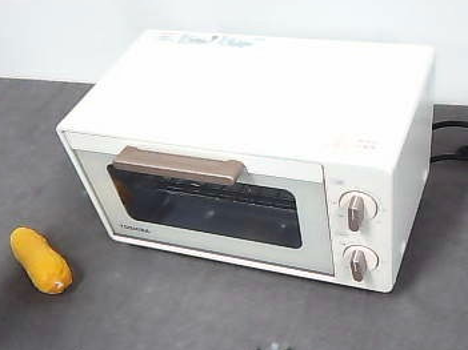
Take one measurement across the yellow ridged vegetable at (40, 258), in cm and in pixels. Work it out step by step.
True size ≈ 4.0 cm
Edge pixels: (25, 269), (53, 250)
Apparent size = √((53 - 25)² + (269 - 250)²) = 34 px
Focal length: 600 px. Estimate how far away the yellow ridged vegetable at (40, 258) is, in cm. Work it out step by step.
Depth = focal length · true size / apparent size = 600 · 4.0 / 34 = 70.6 cm
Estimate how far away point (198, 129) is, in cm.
59.1
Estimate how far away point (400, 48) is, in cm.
64.4
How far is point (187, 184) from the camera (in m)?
0.629
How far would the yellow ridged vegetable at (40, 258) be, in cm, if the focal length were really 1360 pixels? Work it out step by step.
Depth = focal length · true size / apparent size = 1360 · 4.0 / 34 = 160.0 cm
